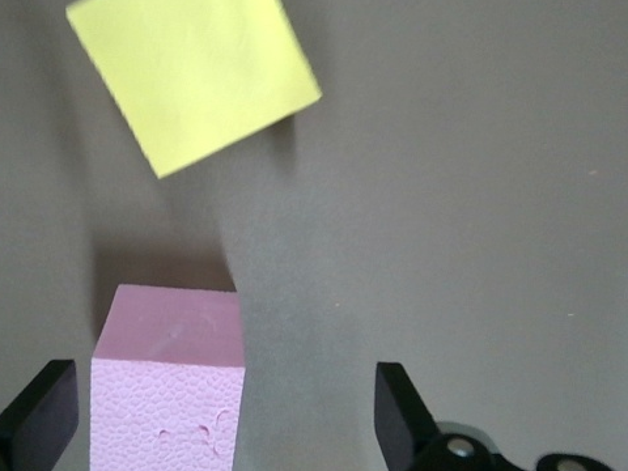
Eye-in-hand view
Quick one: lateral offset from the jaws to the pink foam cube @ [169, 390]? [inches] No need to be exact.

1 inch to the left

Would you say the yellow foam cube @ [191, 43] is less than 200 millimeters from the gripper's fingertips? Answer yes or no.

yes

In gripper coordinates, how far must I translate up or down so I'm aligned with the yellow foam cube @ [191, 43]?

112 millimeters up

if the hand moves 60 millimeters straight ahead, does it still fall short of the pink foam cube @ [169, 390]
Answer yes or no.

no

